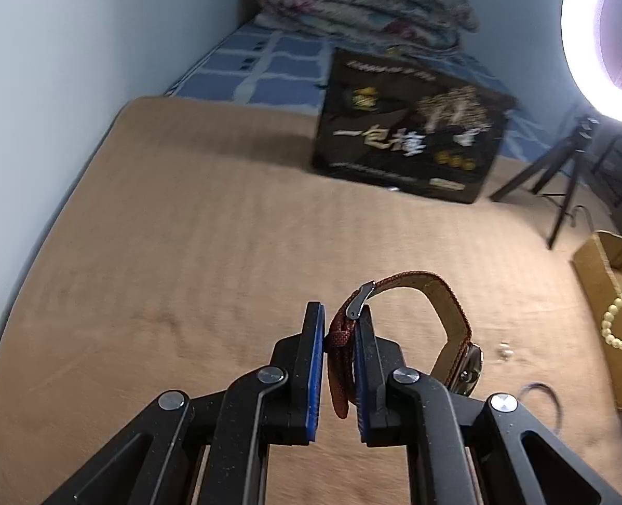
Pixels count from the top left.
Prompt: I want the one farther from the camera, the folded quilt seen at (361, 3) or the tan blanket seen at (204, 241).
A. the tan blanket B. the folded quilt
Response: B. the folded quilt

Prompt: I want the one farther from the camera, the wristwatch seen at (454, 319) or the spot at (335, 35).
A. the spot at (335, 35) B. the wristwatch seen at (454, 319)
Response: A. the spot at (335, 35)

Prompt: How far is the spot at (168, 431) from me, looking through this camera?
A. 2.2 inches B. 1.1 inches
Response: A. 2.2 inches

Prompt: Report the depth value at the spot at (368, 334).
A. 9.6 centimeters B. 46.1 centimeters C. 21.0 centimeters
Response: A. 9.6 centimeters

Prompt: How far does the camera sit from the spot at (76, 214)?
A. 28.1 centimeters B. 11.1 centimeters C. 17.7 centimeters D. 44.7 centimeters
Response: A. 28.1 centimeters

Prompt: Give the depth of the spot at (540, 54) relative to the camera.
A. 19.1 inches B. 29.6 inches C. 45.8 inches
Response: C. 45.8 inches

